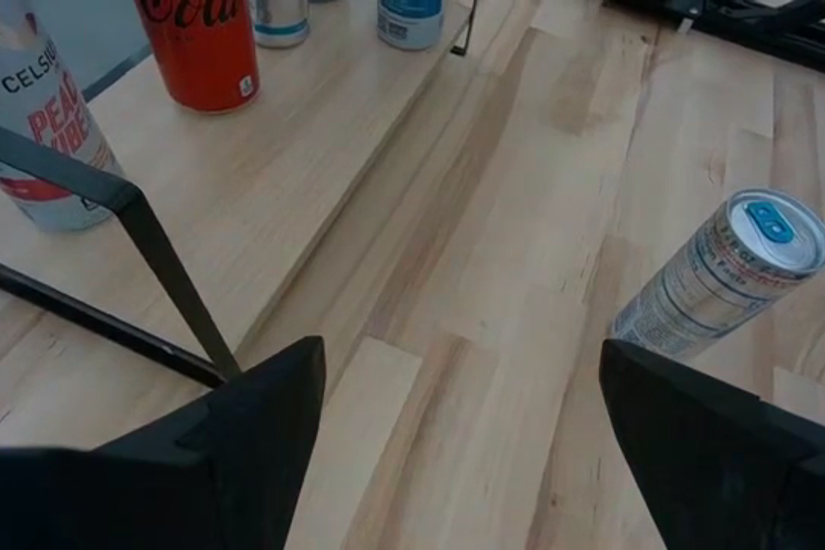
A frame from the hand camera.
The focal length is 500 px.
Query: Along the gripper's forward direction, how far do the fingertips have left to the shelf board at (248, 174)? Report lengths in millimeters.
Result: 238 mm
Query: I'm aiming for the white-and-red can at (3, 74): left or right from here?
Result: left
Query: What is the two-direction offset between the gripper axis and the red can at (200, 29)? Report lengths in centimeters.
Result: left by 15.1 cm, up by 9.7 cm
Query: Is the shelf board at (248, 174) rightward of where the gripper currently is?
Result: no
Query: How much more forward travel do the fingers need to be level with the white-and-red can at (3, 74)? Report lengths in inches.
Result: 5.1 in
